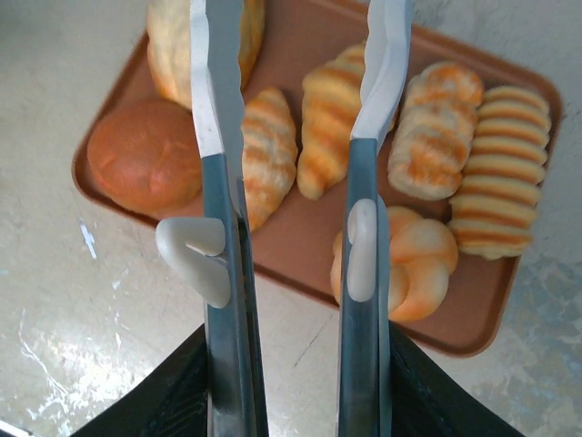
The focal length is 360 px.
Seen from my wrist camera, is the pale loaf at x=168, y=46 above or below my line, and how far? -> Measured in the wrist cam image, the pale loaf at x=168, y=46's vertical distance from the end effector's aim line is 6.3 centimetres up.
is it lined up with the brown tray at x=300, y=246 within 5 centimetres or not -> no
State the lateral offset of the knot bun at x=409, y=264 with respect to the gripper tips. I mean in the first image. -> In the left-right direction, the knot bun at x=409, y=264 is displaced from the claw by 8.6 centimetres to the right.
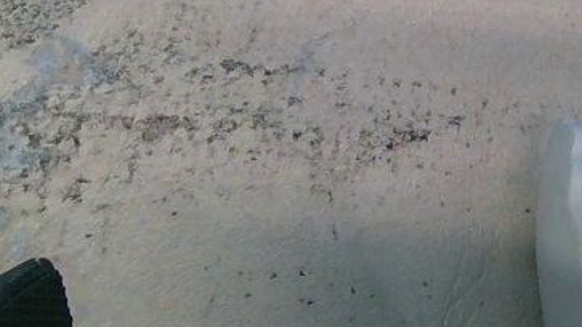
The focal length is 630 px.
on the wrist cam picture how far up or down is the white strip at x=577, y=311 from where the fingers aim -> In the gripper frame, the vertical correction needed to align with the white strip at x=577, y=311 is 4.7 centimetres down.
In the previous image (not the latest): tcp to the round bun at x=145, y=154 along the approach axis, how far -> The round bun at x=145, y=154 lies ahead of the gripper tips, along the gripper axis, by 18.2 centimetres.
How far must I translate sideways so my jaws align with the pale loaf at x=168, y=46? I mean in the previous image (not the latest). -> The lateral offset of the pale loaf at x=168, y=46 from the gripper fingertips is 10.0 centimetres to the left.
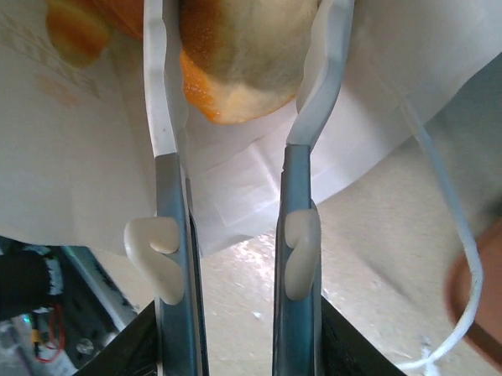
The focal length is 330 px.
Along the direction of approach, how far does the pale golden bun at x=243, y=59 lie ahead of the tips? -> The forward offset of the pale golden bun at x=243, y=59 from the gripper's fingertips along the approach axis is 7.7 centimetres.
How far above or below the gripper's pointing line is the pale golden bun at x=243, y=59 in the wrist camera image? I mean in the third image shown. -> From the hand camera's perspective, the pale golden bun at x=243, y=59 is offset from the gripper centerline by 6.2 centimetres up.
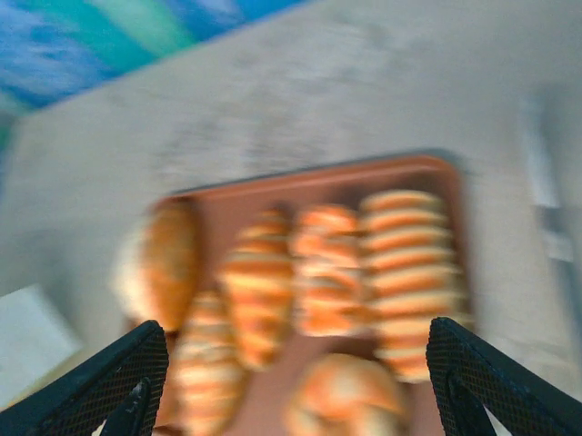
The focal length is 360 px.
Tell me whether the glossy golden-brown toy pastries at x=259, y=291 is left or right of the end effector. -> The side of the gripper that the glossy golden-brown toy pastries at x=259, y=291 is on is the left.
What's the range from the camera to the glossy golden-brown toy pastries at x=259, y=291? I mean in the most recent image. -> The picture puts the glossy golden-brown toy pastries at x=259, y=291 at a depth of 31.7 centimetres.
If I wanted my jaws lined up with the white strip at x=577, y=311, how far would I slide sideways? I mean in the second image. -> The side offset from the fingertips to the white strip at x=577, y=311 works out to 5.0 centimetres to the right.
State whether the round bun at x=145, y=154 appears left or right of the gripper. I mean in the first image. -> To center on the round bun at x=145, y=154, the arm must translate left.
